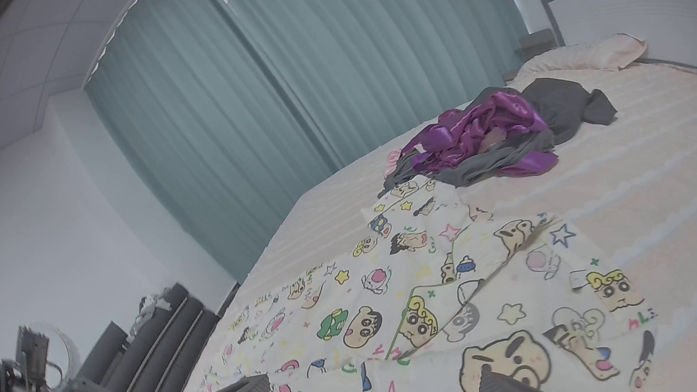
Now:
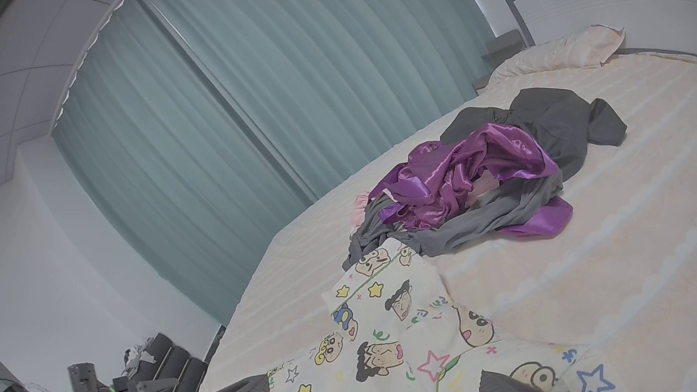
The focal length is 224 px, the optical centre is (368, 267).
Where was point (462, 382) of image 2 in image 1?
[471, 235]
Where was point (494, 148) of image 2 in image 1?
[501, 109]
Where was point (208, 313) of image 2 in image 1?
[225, 270]
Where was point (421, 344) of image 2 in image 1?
[442, 220]
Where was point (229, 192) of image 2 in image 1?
[260, 153]
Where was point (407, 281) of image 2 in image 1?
[431, 198]
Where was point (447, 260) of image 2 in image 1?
[462, 190]
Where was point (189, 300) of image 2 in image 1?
[208, 255]
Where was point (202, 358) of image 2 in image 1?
[215, 311]
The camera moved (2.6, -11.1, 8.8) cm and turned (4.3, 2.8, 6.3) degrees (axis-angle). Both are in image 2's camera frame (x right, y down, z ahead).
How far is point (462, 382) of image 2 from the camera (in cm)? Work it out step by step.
Match in image 1: (471, 235)
Lens distortion: too large to triangulate
Depth: about 14.6 cm
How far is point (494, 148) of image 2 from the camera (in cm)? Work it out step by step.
Match in image 1: (501, 109)
Lens distortion: too large to triangulate
Depth: about 20.1 cm
